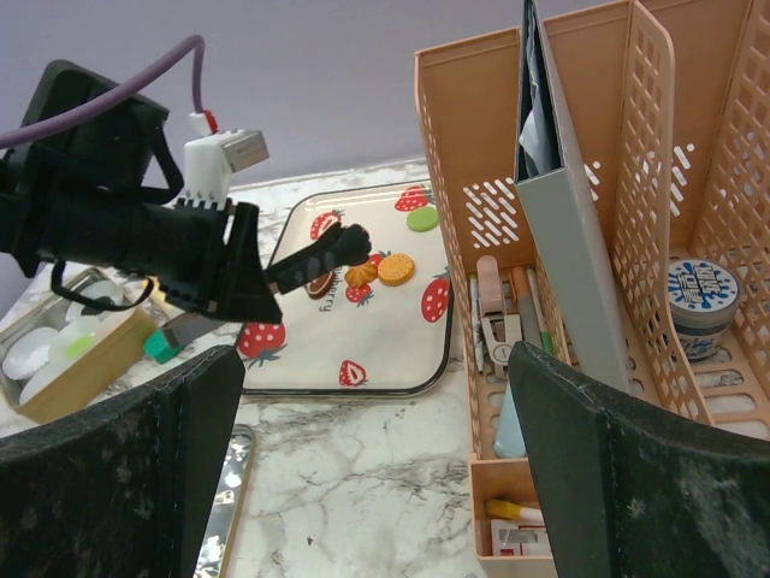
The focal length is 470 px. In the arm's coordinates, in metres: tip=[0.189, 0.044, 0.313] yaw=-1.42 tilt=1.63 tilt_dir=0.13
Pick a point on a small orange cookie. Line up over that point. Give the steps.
Small orange cookie: pixel (397, 267)
Where the gripper would land: (470, 549)
Offset right in the picture ≈ -0.059 m
Offset up in the picture ≈ 0.346 m
Picture right, in the arm's axes = (cos(yaw), sin(yaw)) = (cos(-1.42), sin(-1.42)) = (0.150, -0.989)
Picture up, in the arm's axes = (-sin(yaw), cos(yaw)) = (0.989, 0.150)
Move = offset right · picture right + offset up · picture up = -0.059 · (0.150, -0.989) + 0.346 · (0.989, 0.150) = (0.333, 0.110) m
Goal = tip + move = (0.189, 0.044) + (0.333, 0.110) = (0.522, 0.154) m
Distance to move = √(0.333² + 0.110²) = 0.351 m
Lined up before the move (within 0.02 m)? 0.351 ≥ 0.02, so no
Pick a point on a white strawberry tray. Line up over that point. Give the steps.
White strawberry tray: pixel (375, 340)
Where the gripper would land: (470, 549)
Offset right in the picture ≈ -0.090 m
Offset up in the picture ≈ 0.248 m
Picture right, in the arm's axes = (cos(yaw), sin(yaw)) = (cos(-1.42), sin(-1.42)) = (0.150, -0.989)
Picture up, in the arm's axes = (-sin(yaw), cos(yaw)) = (0.989, 0.150)
Move = offset right · picture right + offset up · picture up = -0.090 · (0.150, -0.989) + 0.248 · (0.989, 0.150) = (0.232, 0.126) m
Goal = tip + move = (0.189, 0.044) + (0.232, 0.126) = (0.421, 0.170) m
Distance to move = √(0.232² + 0.126²) = 0.264 m
Lined up before the move (within 0.02 m)? 0.264 ≥ 0.02, so no
